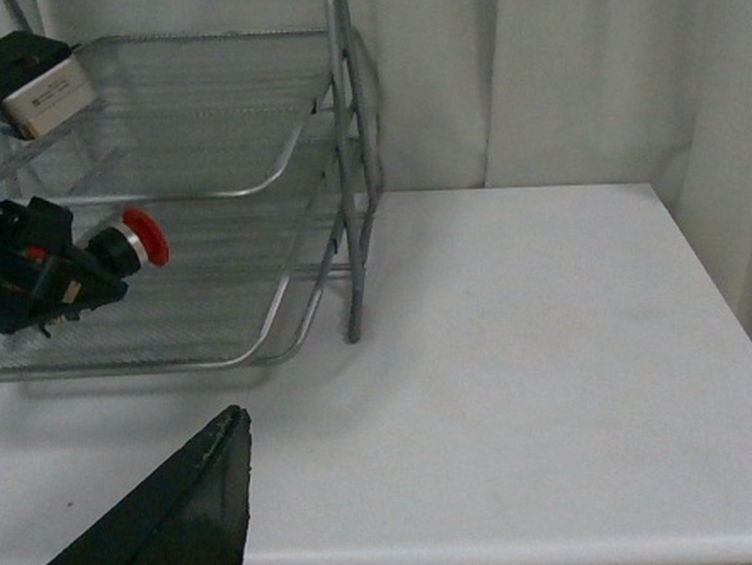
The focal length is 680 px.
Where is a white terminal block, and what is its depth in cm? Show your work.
Location: (60, 94)
Edges: (14, 123), (86, 77)
Size in pixels = √((86 − 14)² + (123 − 77)²) = 85 px
Real size ≈ 4.1 cm
Distance = focal length × real size / size in pixels = 680 × 4.1 / 85 = 32.8 cm
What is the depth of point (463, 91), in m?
0.695
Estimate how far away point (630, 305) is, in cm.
57.6
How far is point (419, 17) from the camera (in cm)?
65.3
